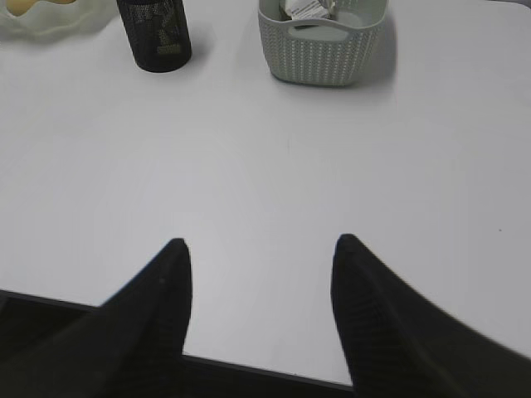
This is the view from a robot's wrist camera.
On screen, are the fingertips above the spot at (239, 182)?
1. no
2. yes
1
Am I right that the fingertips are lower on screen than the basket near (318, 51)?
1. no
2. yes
2
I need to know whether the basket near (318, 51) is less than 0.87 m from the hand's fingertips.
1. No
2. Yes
2
